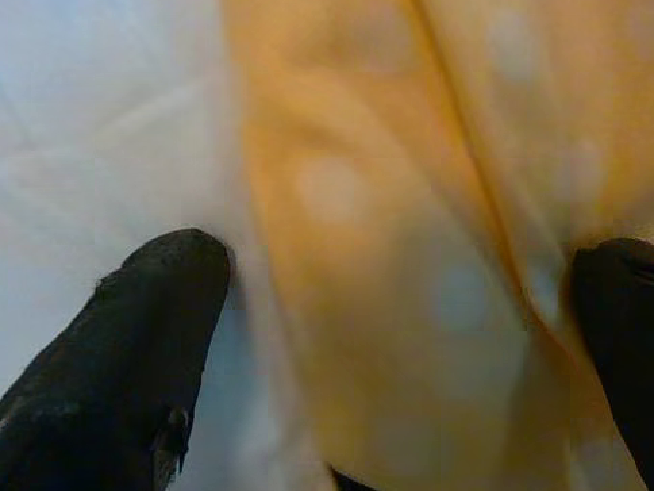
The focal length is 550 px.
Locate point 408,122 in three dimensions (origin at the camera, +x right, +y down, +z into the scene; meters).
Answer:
(0.014, -0.020, 0.089)

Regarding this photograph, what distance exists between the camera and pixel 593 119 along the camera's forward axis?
0.09 m

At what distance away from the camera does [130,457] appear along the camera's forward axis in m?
0.07

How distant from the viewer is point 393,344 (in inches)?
3.72

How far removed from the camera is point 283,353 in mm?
101

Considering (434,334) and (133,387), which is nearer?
(133,387)

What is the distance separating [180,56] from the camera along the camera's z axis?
10.2 cm

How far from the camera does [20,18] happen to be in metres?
0.11

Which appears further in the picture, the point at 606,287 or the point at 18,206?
the point at 18,206

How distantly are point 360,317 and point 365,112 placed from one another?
0.113ft

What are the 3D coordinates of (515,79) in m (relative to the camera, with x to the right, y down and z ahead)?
(0.030, -0.027, 0.086)

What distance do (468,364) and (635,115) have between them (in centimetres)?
5.1

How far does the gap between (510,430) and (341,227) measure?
46 mm

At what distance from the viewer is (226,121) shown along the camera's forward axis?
0.10 metres

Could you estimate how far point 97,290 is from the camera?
0.08 meters

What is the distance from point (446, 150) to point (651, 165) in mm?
36

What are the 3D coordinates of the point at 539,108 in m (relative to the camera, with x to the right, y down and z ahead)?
(0.035, -0.022, 0.087)

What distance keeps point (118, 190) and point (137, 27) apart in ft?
0.10

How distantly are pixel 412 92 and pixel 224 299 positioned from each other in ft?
0.15

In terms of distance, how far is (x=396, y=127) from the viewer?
89 millimetres
